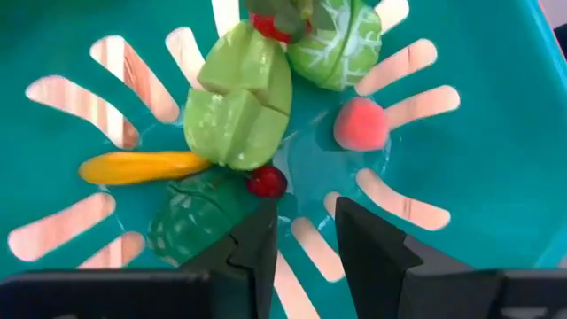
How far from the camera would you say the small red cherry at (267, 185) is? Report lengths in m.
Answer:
Roughly 0.158 meters from the viewpoint.
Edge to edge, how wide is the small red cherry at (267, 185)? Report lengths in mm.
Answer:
Around 21 millimeters, I'd say.
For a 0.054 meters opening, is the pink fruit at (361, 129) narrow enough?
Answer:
Yes.
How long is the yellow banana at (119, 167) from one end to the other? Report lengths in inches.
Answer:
I'd put the yellow banana at (119, 167) at 2.5 inches.
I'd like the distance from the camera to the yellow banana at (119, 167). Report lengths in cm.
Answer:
14.9 centimeters or so.
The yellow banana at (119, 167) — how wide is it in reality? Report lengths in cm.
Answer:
My estimate is 1.5 centimeters.
